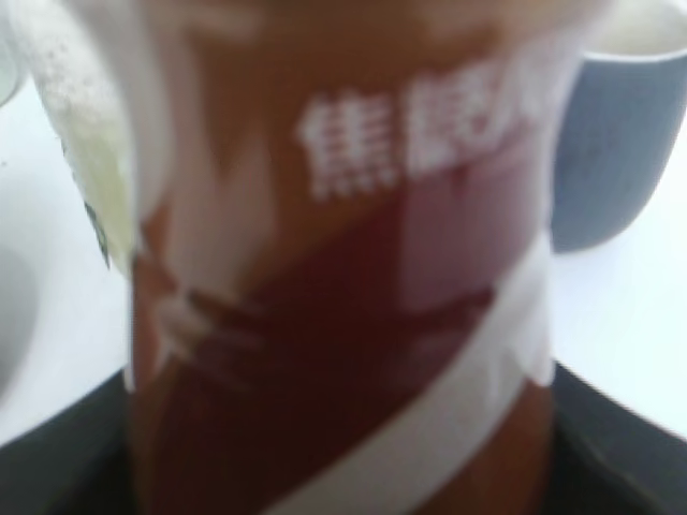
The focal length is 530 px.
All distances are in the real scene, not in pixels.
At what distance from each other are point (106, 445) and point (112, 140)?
0.095m

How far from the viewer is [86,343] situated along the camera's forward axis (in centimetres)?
17.5

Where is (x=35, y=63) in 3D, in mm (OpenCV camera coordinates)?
(-76, -43, 131)

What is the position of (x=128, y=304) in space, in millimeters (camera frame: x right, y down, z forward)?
(-77, 23, 187)

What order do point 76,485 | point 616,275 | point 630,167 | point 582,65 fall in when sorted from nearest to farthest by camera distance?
point 76,485
point 582,65
point 630,167
point 616,275

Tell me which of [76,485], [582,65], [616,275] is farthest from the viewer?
[616,275]

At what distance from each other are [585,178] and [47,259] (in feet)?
0.649

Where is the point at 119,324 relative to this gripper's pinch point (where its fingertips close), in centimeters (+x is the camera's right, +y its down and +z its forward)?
(-7.6, 0.4, 6.0)

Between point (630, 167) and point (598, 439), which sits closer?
point (598, 439)

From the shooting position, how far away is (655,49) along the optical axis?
195mm

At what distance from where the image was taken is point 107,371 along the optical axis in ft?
0.551

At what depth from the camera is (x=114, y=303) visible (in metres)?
0.187

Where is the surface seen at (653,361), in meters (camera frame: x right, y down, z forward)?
(0.103, 0.041, 0.179)

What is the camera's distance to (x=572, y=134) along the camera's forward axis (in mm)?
169

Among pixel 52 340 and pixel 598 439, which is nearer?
pixel 598 439

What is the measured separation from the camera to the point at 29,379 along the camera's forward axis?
0.543 ft

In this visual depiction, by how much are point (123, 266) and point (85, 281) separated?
0.025 m

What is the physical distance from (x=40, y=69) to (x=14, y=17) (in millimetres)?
12

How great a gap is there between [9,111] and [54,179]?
0.237 feet

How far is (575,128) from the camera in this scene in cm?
16.8

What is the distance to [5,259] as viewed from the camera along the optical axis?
202 mm

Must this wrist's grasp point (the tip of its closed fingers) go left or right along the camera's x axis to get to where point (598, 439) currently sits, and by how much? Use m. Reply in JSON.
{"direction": "right", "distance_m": 0.034}

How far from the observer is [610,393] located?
169mm

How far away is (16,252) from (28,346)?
0.048 m

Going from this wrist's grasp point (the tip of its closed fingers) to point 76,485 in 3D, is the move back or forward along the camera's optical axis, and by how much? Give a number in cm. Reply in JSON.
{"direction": "back", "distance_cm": 6.1}

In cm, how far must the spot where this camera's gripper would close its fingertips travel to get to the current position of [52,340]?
11.1

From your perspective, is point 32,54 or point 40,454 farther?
point 32,54
